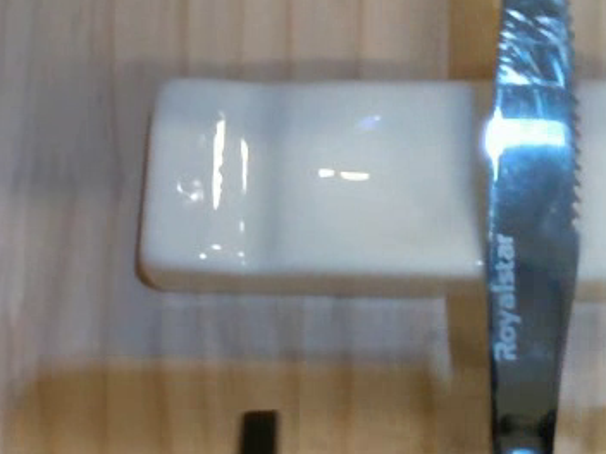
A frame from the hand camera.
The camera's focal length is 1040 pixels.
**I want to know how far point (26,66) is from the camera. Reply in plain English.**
That's 23.7 centimeters.

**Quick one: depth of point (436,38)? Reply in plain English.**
Looks like 23.4 centimeters.

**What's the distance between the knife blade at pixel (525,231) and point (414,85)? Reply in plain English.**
Around 3.8 centimeters, point to point.

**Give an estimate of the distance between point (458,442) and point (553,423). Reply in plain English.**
roughly 2.0 centimeters

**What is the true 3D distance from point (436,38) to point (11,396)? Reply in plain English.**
They're about 12.2 centimeters apart.

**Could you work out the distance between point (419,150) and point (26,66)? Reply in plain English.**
approx 9.2 centimeters

